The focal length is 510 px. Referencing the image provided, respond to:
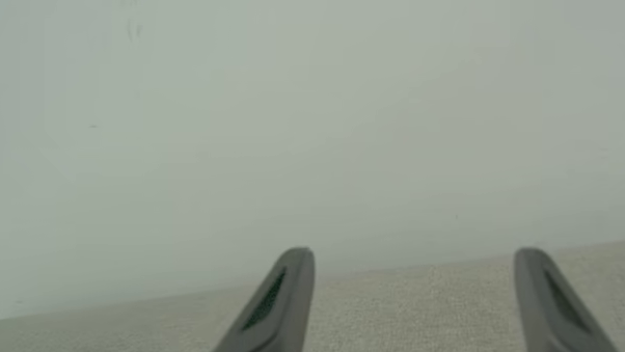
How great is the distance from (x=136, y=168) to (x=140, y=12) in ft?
0.62

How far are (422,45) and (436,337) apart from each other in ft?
1.06

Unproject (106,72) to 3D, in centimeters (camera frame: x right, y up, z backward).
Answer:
(-23.4, 11.7, -65.4)

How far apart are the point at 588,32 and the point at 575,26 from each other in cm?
1.4

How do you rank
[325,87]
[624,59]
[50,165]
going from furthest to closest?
[50,165] → [325,87] → [624,59]

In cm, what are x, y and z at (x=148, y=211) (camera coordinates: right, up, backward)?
(-21.0, -4.8, -71.2)

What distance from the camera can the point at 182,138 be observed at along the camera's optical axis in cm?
65.8

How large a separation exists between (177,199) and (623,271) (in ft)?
1.75

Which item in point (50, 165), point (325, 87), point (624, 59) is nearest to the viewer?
point (624, 59)

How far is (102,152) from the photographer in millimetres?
699

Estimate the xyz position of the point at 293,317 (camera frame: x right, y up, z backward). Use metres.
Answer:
(-0.003, -0.025, -0.090)

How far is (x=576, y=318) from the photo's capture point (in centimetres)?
8.1

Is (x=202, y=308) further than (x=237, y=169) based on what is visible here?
No

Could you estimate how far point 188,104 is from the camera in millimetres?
639

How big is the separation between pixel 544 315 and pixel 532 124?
1.624ft

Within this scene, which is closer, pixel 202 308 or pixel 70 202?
pixel 202 308

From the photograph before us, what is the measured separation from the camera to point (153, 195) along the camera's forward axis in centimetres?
70.1

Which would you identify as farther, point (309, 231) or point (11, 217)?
point (11, 217)

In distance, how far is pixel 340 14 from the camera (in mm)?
551

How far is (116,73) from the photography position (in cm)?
65.1

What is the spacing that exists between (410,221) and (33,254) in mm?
555

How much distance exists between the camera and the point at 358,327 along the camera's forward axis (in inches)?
14.57

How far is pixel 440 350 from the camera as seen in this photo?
1.030ft
